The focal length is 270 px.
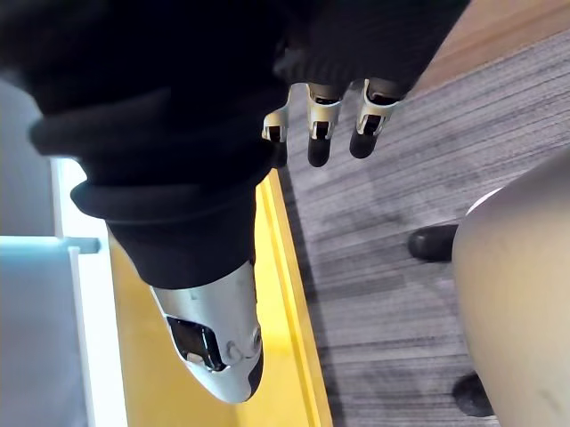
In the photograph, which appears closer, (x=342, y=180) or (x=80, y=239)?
(x=342, y=180)

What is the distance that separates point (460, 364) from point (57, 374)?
105.2 centimetres

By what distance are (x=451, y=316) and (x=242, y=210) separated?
2.001 feet

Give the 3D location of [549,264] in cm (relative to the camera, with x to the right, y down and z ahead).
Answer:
(12.0, 1.8, 11.8)

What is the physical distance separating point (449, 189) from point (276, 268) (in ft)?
1.258

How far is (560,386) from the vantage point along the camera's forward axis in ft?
0.361

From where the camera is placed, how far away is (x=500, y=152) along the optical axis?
51.5 cm

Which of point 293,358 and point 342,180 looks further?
point 342,180

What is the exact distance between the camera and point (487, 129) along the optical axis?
52.7cm

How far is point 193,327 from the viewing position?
0.072 m

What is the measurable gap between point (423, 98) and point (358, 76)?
24.87 inches

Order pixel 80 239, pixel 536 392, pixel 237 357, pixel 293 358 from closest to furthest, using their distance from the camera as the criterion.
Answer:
pixel 237 357 < pixel 536 392 < pixel 293 358 < pixel 80 239

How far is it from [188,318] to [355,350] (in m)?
0.612

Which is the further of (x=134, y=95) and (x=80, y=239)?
(x=80, y=239)

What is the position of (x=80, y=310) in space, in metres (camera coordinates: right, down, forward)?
(-0.647, 0.283, 0.884)

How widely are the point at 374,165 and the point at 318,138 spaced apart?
477 millimetres

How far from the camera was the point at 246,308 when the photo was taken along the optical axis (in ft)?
0.256

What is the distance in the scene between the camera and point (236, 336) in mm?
78

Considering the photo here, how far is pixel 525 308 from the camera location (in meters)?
0.126

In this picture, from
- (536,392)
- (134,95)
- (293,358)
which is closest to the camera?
(134,95)

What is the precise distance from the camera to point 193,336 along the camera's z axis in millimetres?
73

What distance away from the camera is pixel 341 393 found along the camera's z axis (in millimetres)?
597

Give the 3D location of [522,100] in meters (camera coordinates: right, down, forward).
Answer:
(0.462, -0.234, 0.506)
